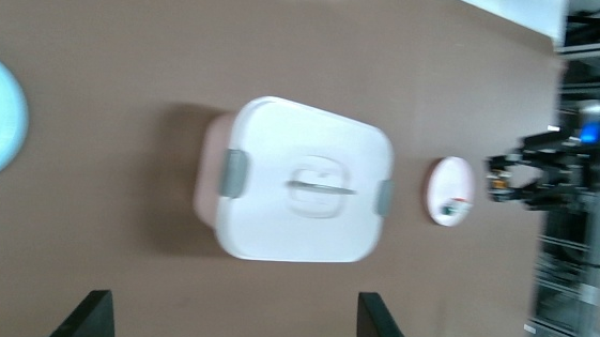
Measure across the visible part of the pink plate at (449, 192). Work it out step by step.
Actual span: about 18.8 cm
Edge pixels: (445, 226), (453, 156)
Span in the image = sqrt((453 - 445)^2 + (226 - 156)^2) = 70 px
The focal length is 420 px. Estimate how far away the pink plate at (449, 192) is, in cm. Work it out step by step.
Depth = focal length * actual span / span in the image = 420 * 18.8 / 70 = 112.8 cm
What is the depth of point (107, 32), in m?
0.608
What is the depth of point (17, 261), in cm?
57.0
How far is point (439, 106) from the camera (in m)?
1.059
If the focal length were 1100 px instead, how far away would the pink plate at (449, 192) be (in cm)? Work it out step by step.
Depth = focal length * actual span / span in the image = 1100 * 18.8 / 70 = 295.4 cm
